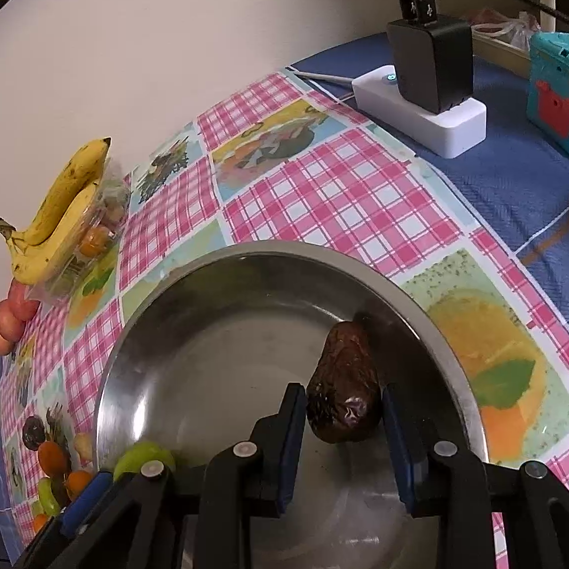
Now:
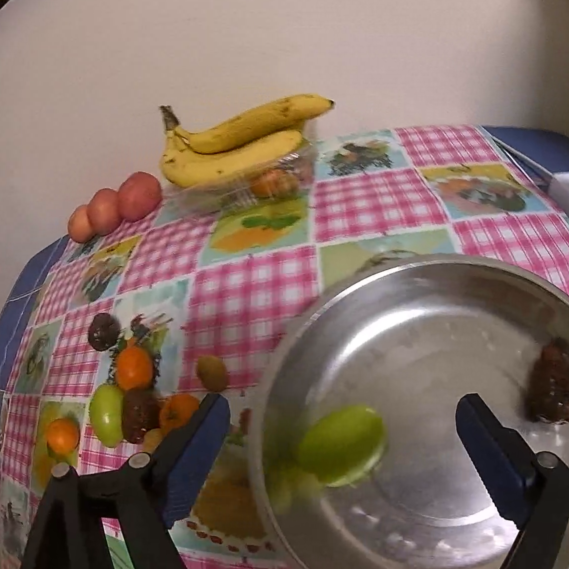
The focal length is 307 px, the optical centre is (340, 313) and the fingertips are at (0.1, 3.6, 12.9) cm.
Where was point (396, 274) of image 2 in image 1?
[149, 311]
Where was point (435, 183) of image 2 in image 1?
[221, 163]
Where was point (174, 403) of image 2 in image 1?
[68, 482]
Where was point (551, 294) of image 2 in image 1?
[308, 258]
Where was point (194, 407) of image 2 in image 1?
[86, 481]
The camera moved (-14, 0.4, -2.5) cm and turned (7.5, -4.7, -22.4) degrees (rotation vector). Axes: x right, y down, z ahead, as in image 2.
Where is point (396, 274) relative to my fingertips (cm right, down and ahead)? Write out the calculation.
Same point in image 1: (149, 311)
Lens distortion: too large to triangulate
Depth by eye ~ 20.5 cm
Right of the camera = (x - centre x) * depth / focal length = (396 - 340) * 20.5 / 307 = 3.7 cm
Down from the camera = (y - centre y) * depth / focal length = (274 - 313) * 20.5 / 307 = -2.6 cm
From the fingertips = (right, down, depth) - fingertips = (3.7, -2.6, 20.5) - (0.1, 3.6, 12.9) = (3.6, -6.2, 7.6) cm
Would closing now pinch that exact spot? no
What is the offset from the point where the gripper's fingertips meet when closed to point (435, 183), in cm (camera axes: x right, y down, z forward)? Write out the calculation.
Same point in image 1: (221, 163)
Lens distortion: too large to triangulate
Depth by eye ~ 30.2 cm
Right of the camera ~ 10.3 cm
Down from the camera ~ -14.1 cm
From the fingertips = (right, down, depth) - fingertips = (10.3, -14.1, 30.2) - (0.1, 3.6, 12.9) = (10.2, -17.7, 17.3) cm
Would closing now pinch that exact spot? no
